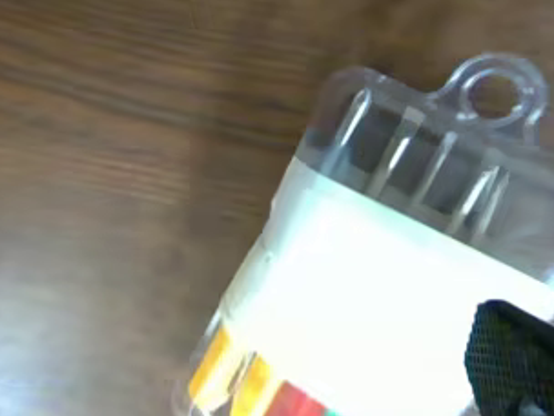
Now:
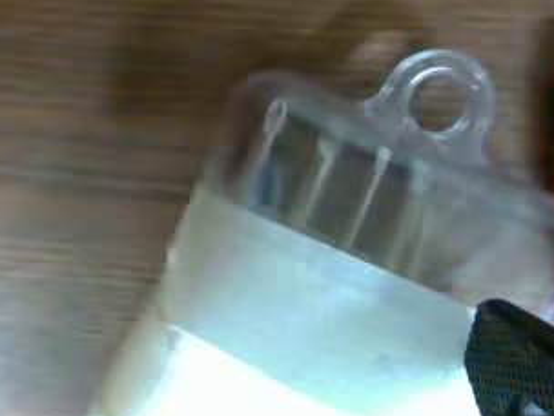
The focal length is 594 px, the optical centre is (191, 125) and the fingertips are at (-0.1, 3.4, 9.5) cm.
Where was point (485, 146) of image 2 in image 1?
[536, 135]
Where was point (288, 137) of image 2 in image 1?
[370, 120]
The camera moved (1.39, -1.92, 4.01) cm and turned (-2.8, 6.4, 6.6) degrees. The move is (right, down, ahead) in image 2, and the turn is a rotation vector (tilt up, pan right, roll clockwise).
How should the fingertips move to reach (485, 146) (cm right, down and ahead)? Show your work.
In image 1: (536, 135)
Lens distortion: small
With the camera's turn undone = (536, 135) rotated by (2.8, -6.4, -6.6) degrees = (450, 72)
Shift in y = 72 - 146 = -74 px
Pixels from centre = 72 - 125 = -53 px
Depth = (focal length * move down - pixels from centre * move ahead) / shift = (594 * (-1.92) - (-53) * 4.01) / (-74) = (-1140.48 - (-212.53)) / (-74) = -927.95 / (-74) = 12.5 cm
Right of the camera = (x - centre x) * depth / focal length = (485 - 191) * 12.5 / 594 = 6.2 cm
Down from the camera = (y - centre y) * depth / focal length = (146 - 125) * 12.5 / 594 = 0.4 cm
From the fingertips = (right, down, depth) - fingertips = (6.2, 0.4, 12.5) - (-0.1, 3.4, 9.5) = (6.3, -3.0, 3.0) cm
Between the fingers? no
